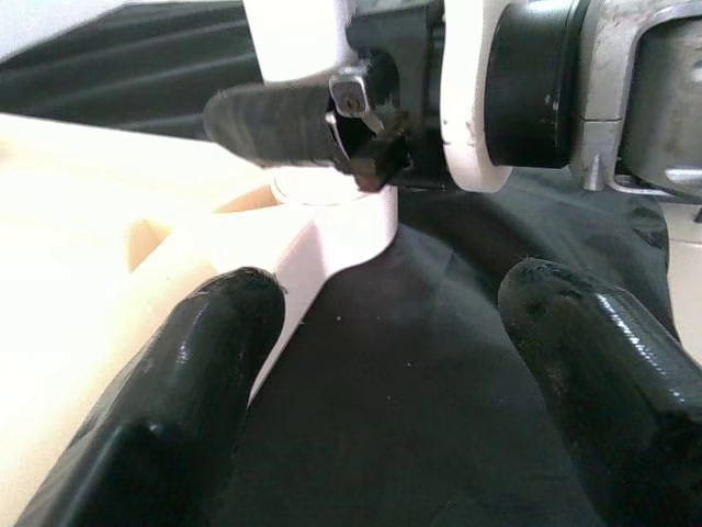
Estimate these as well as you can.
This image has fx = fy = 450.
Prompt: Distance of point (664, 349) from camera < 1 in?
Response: Nope

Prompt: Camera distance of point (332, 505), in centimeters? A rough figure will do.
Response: 15 cm

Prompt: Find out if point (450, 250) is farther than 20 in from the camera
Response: Nope

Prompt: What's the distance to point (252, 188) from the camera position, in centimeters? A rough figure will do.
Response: 21 cm

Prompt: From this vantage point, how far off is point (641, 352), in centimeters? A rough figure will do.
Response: 6 cm

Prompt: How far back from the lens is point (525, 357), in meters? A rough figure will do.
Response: 0.09 m

